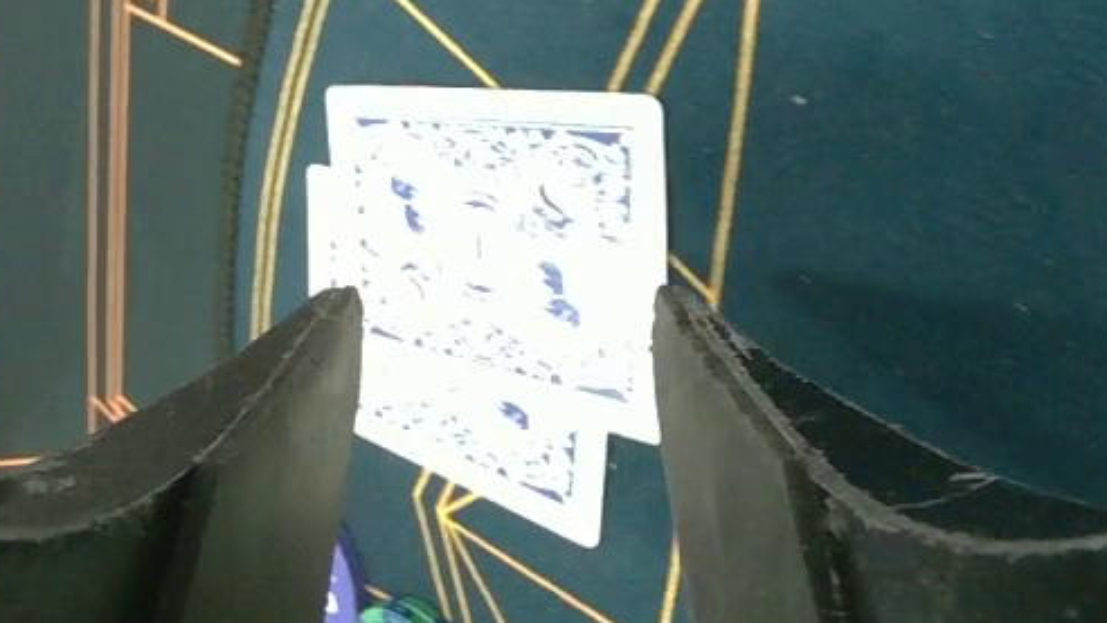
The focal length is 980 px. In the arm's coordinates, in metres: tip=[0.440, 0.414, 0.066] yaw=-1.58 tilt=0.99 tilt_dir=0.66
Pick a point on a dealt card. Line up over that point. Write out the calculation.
Dealt card: pixel (507, 210)
Spot straight below the gripper: (645, 320)
Error right in the picture ≈ -0.031 m
Error up in the picture ≈ 0.018 m
Picture right, in the arm's axes = (cos(yaw), sin(yaw)) = (cos(-1.58), sin(-1.58)) = (-0.009, -1.000)
Picture up, in the arm's axes = (-sin(yaw), cos(yaw)) = (1.000, -0.009)
Move = error right * picture right + error up * picture up = -0.031 * (-0.009, -1.000) + 0.018 * (1.000, -0.009) = (0.018, 0.031) m
New position = tip + move = (0.440, 0.414) + (0.018, 0.031) = (0.458, 0.445) m
Distance to move = sqrt(0.018^2 + 0.031^2) = 0.036 m
Lined up before moving (within 0.02 m)? 0.036 >= 0.02, so no
